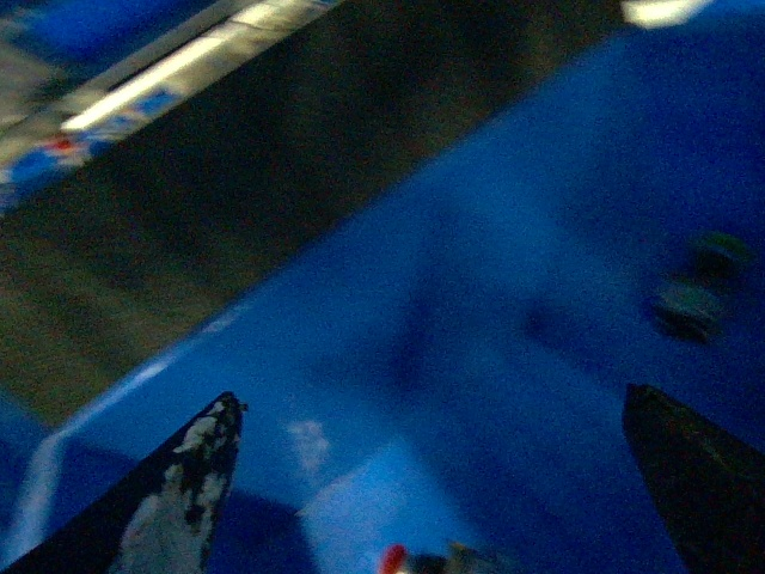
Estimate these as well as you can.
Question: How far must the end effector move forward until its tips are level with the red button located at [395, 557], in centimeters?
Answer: 8.2

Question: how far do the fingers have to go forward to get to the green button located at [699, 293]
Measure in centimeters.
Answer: 19.0

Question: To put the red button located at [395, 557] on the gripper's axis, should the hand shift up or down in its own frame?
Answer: down

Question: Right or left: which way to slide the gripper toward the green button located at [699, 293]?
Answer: right

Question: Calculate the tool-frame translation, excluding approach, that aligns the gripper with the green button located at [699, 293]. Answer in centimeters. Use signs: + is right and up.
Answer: (19.3, -8.4)

